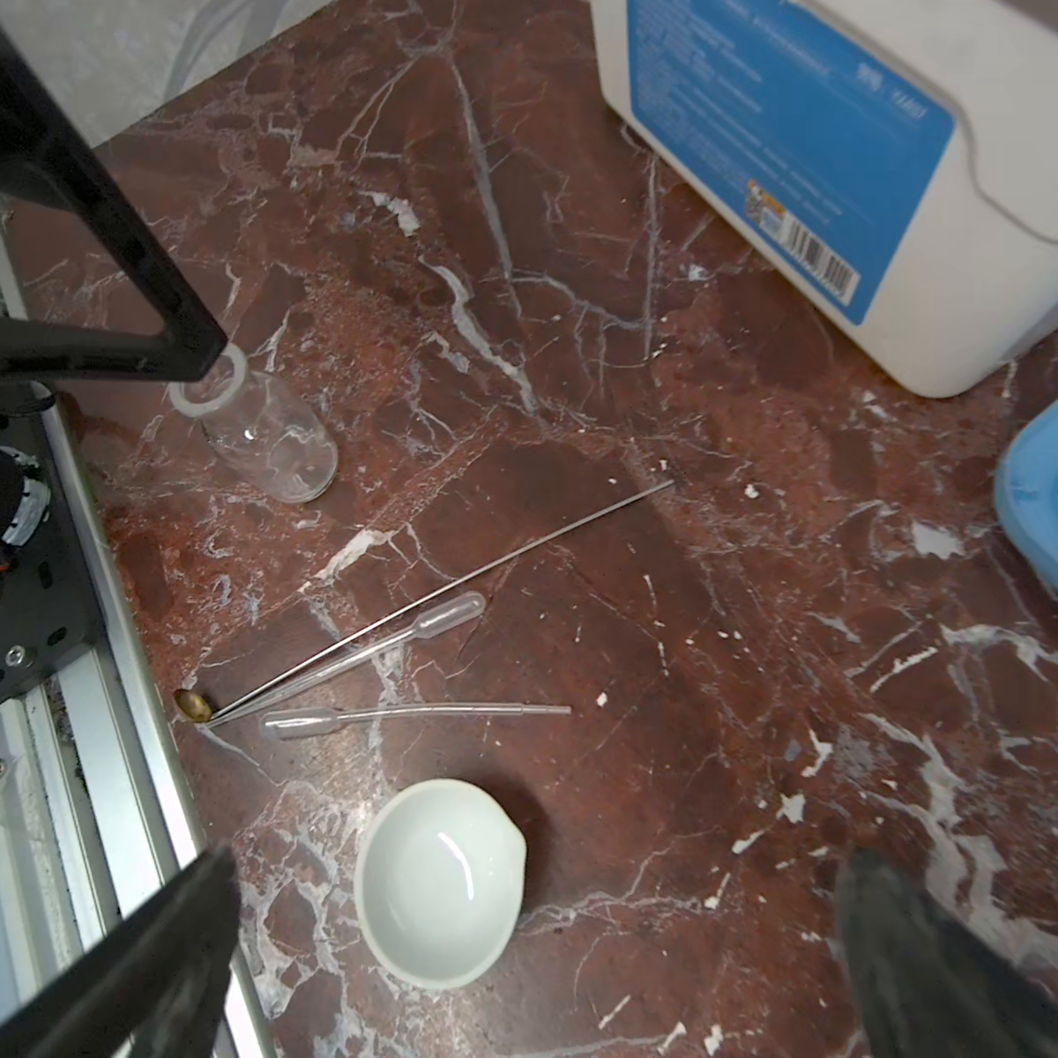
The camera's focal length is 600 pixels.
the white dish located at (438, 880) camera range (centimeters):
23.7
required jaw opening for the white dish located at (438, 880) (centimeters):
6.6
